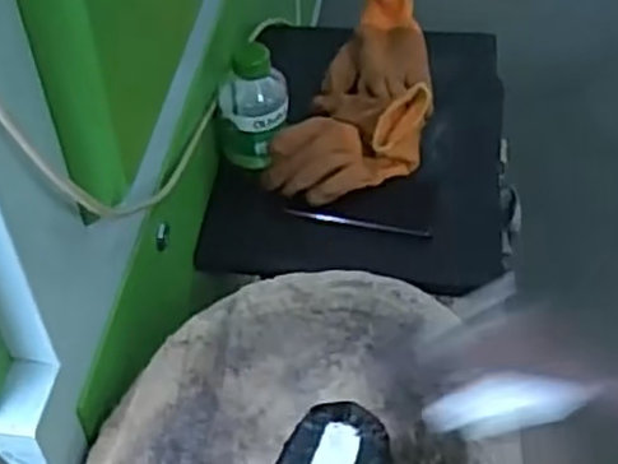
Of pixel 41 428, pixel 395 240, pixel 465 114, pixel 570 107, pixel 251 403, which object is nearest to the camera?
pixel 41 428

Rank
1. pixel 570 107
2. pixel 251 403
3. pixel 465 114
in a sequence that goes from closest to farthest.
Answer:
pixel 251 403
pixel 465 114
pixel 570 107

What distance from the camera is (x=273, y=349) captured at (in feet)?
2.08

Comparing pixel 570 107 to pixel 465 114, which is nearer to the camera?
pixel 465 114

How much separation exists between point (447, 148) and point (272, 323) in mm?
385

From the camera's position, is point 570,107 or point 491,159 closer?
point 491,159

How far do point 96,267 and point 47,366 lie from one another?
0.08m

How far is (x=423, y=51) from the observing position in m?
1.00

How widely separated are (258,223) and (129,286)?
0.829 ft

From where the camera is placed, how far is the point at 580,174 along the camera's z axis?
73.97 inches

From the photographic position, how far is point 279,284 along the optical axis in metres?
0.68

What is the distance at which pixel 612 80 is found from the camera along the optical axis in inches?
78.12

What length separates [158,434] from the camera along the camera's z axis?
0.59 m

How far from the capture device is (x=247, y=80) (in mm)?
888

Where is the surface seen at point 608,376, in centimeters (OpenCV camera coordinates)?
(50.2, 24.3, 148.3)

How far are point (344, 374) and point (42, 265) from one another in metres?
0.23

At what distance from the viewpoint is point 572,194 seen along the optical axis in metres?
1.85

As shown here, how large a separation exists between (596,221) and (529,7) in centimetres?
59.9

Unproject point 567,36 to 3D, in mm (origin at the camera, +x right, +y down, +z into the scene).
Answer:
(607, -460, 2072)

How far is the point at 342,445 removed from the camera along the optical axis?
1.589ft

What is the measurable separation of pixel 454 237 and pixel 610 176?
1.11 m

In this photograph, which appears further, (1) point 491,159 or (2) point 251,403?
(1) point 491,159

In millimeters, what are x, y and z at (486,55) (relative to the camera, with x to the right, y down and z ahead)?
(215, -214, 1065)
